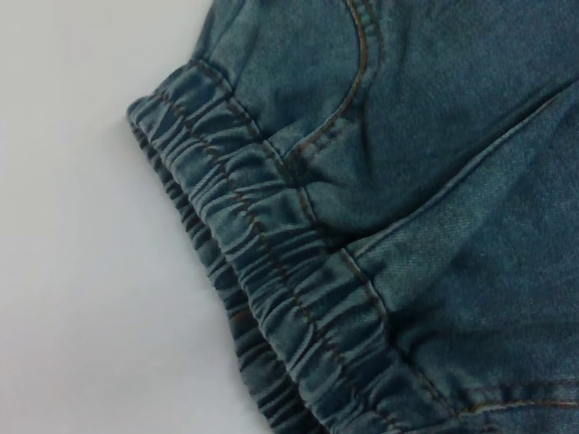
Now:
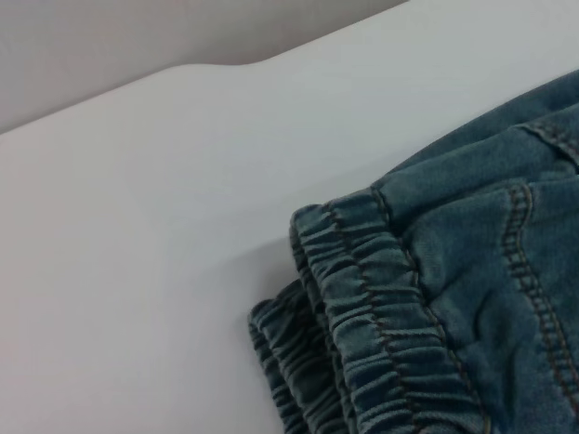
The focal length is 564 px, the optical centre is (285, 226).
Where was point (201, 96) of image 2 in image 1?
out of view
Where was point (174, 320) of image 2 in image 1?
[48, 127]
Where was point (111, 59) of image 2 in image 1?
out of view
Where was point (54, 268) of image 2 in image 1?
out of view
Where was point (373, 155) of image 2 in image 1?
out of view
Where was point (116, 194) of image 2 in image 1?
out of view
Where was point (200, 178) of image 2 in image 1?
out of view
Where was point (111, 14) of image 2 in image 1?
out of view
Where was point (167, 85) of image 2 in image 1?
out of view
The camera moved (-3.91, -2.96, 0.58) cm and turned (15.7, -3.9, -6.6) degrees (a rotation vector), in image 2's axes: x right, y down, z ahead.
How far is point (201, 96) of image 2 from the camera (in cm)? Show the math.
Match in image 1: out of view, so can't triangulate
Estimated depth: about 36.2 cm
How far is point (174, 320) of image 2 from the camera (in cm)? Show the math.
Match in image 1: (48, 127)
Lens distortion: small
With the camera's turn undone = (48, 127) rotated by (-15.7, 3.9, 6.6) degrees = (99, 260)
Parallax in x = 99 - 174 = -75 px
Pixels from centre = 99 - 285 = -186 px
Depth = (focal length * move right - pixels from centre * move ahead) / parallax = (564 * (-3.91) - (-186) * 0.58) / (-75) = (-2205.24 - (-107.88)) / (-75) = -2097.36 / (-75) = 28.0 cm
